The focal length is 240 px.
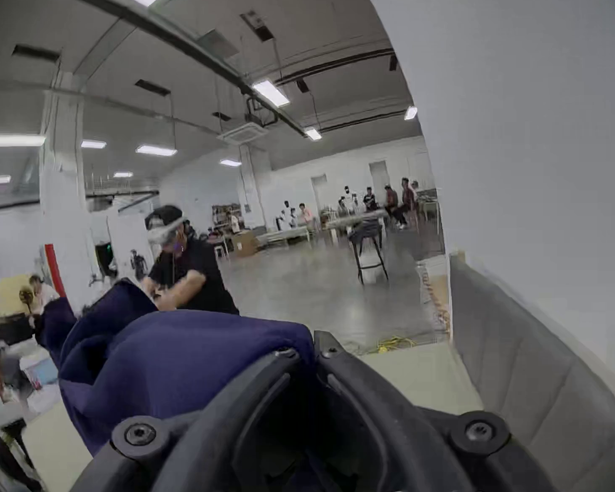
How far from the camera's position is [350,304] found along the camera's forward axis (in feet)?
8.933

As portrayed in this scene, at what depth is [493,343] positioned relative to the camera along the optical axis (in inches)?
16.84

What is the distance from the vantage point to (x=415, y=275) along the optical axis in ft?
9.640

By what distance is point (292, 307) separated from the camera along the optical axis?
304.9cm

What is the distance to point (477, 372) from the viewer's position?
0.511 metres

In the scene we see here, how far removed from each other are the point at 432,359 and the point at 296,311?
2223mm

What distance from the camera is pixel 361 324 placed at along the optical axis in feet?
7.286

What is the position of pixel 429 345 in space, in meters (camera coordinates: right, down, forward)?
(0.527, 0.443, 0.906)

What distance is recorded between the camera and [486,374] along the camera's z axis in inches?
17.63

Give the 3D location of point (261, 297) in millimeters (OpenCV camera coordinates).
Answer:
(-728, 820, 3686)

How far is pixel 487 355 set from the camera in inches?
17.94

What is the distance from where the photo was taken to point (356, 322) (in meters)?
2.291

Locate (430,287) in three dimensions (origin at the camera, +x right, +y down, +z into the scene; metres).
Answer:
(1.377, 0.483, 2.438)
